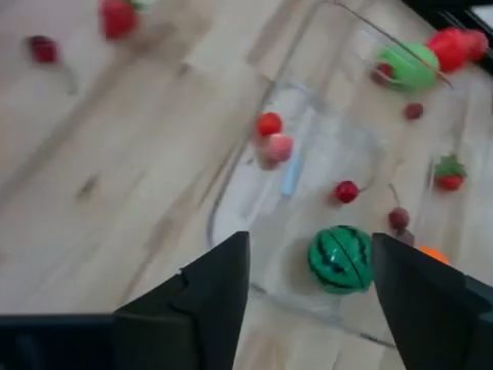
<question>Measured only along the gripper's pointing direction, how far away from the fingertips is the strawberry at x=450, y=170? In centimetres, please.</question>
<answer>roughly 29.2 centimetres</answer>
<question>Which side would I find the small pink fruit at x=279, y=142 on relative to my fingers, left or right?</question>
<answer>left</answer>
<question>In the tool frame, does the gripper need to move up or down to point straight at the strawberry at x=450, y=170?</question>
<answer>down</answer>
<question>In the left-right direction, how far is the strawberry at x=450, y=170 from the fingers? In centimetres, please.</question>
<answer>19.6 centimetres right</answer>
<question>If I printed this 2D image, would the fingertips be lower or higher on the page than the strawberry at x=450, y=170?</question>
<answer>lower</answer>
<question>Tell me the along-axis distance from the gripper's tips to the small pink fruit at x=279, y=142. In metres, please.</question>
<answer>roughly 0.222 metres</answer>
